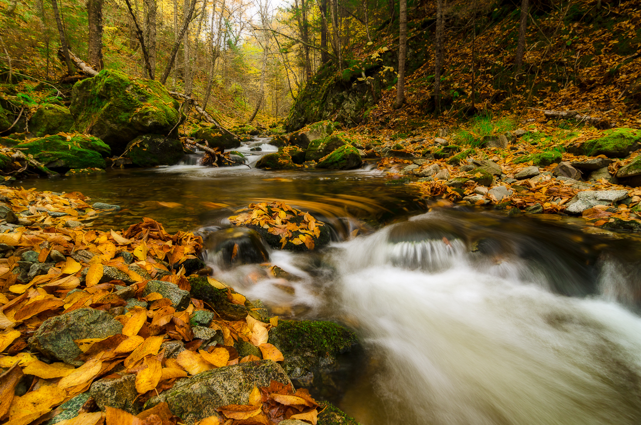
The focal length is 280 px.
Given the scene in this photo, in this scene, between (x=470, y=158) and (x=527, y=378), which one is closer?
(x=527, y=378)

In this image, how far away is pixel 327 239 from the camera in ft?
13.0

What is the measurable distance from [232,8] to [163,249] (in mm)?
24413

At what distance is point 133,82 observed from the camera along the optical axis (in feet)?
29.7

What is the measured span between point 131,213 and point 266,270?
7.75 feet

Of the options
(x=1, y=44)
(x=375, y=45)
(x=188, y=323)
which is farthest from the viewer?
(x=375, y=45)

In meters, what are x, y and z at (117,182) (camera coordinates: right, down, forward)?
(-4.88, -0.73, 6.64)

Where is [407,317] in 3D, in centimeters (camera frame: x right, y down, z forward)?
(88, 105, 278)

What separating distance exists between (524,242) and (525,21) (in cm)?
975

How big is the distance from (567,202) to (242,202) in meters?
5.33

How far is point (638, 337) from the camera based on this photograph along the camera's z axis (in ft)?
7.79

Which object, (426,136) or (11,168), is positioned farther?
(426,136)

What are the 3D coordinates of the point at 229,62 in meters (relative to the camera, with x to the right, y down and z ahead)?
(-9.28, -15.28, 28.05)

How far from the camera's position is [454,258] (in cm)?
359

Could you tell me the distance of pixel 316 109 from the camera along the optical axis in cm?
1742

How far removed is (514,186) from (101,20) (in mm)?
14743

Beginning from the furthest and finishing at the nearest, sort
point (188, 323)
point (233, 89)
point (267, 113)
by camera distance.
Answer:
point (267, 113)
point (233, 89)
point (188, 323)

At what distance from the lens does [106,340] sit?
1.30m

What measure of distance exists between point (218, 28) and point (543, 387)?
20.9 meters

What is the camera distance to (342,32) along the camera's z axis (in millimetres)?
20141

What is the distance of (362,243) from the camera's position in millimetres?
4008

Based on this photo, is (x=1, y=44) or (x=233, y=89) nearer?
(x=1, y=44)

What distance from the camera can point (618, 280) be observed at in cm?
288
